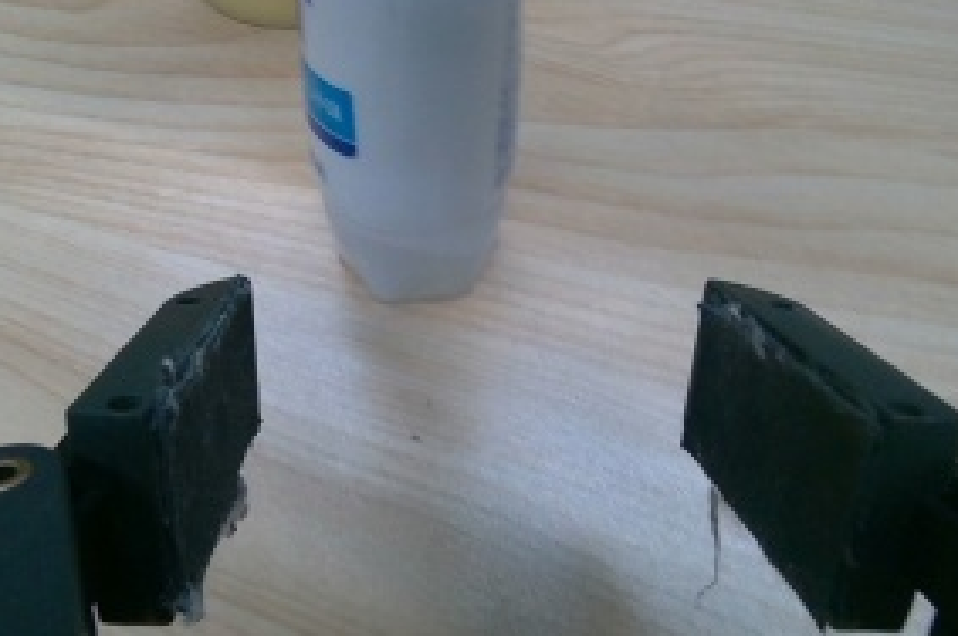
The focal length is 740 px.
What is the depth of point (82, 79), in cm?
20.4
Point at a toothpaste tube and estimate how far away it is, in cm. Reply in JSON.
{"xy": [418, 86], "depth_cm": 10.8}
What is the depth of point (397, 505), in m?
0.132
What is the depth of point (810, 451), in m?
0.076
